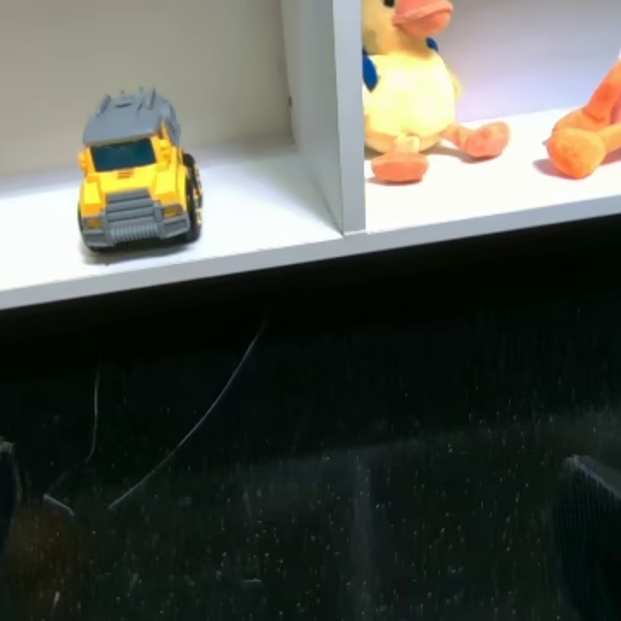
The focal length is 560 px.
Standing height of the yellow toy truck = 7 cm
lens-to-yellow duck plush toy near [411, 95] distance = 36 cm
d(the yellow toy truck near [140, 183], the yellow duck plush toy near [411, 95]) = 19 cm
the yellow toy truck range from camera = 29 cm
